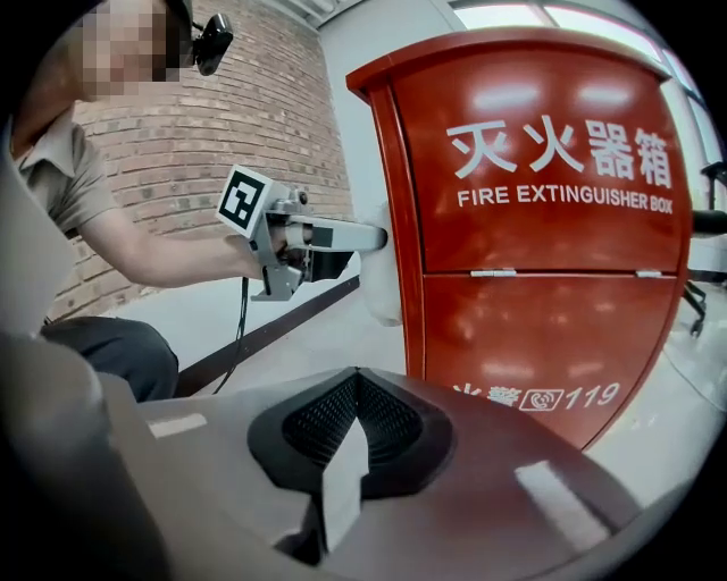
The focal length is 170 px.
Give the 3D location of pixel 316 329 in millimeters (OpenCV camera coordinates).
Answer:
(-193, 199, 723)

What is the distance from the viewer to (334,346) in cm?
58.3

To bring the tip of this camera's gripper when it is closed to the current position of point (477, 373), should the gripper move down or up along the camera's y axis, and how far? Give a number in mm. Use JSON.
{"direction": "down", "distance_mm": 42}

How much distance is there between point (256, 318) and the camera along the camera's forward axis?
62.1 centimetres

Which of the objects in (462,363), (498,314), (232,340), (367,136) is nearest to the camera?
(498,314)

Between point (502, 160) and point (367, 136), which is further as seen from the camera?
point (367, 136)

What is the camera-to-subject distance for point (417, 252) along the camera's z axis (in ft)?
0.49

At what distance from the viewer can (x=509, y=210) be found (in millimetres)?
98

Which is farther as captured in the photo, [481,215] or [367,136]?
[367,136]

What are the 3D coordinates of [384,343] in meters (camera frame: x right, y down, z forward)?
(0.080, 0.198, 0.556)

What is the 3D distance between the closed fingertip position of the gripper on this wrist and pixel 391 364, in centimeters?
39.7

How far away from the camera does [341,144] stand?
1097mm

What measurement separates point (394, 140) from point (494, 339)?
201mm

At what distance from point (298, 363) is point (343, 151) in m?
1.41

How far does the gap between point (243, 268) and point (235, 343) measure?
1.704 ft

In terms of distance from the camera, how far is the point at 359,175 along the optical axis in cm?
113.8

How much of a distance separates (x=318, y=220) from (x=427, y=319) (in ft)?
0.48

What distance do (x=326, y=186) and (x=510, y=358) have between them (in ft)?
3.84

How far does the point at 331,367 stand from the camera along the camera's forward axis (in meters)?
0.48

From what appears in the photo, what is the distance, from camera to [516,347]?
122mm

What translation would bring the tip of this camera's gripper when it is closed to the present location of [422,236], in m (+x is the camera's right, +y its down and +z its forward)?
(0.060, -0.094, 0.035)

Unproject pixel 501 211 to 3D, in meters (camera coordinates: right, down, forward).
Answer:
(0.105, -0.054, 0.102)

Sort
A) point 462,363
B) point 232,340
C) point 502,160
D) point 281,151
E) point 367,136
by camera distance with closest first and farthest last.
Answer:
point 502,160
point 462,363
point 232,340
point 281,151
point 367,136

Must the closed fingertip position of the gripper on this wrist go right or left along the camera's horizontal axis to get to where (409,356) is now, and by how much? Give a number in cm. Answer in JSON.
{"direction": "right", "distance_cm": 6.4}

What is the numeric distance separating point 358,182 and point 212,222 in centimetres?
99.7

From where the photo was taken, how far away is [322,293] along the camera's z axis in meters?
0.92
